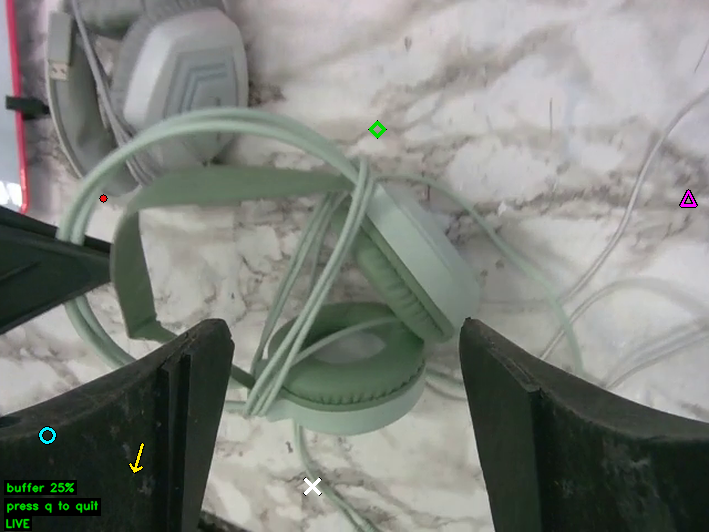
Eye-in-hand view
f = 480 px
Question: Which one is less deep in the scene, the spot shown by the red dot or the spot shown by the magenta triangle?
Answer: The spot shown by the magenta triangle.

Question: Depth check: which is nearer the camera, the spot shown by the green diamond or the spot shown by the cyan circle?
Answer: The spot shown by the cyan circle.

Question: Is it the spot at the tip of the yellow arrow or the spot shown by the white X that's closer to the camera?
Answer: The spot at the tip of the yellow arrow.

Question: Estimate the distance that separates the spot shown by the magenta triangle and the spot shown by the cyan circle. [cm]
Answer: 32 cm.

